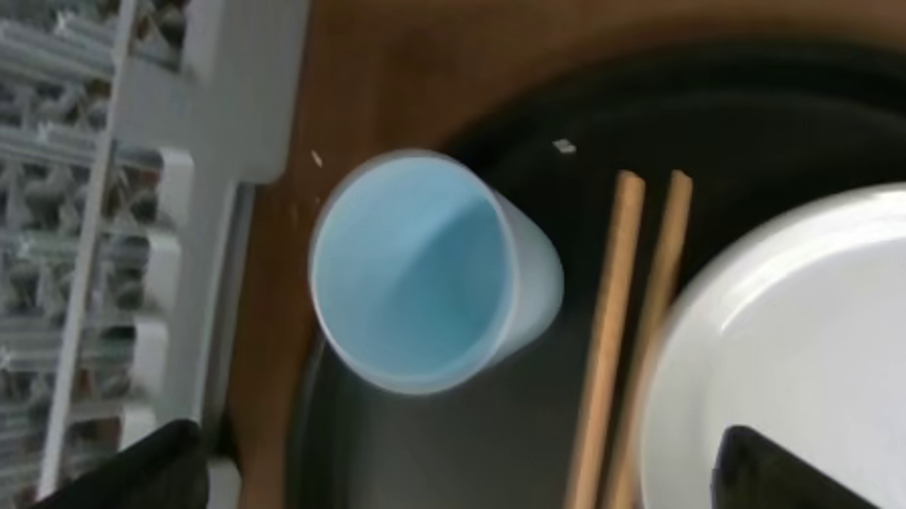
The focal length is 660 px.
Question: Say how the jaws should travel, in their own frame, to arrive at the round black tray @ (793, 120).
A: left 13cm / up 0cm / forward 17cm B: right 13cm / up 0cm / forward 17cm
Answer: B

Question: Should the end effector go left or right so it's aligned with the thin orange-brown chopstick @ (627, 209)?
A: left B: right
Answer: B

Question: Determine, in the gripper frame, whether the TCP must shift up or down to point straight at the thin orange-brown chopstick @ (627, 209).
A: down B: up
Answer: A

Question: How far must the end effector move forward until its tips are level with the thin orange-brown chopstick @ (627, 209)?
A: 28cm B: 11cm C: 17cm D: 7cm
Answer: C

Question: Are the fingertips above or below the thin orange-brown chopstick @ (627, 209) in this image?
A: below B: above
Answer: A

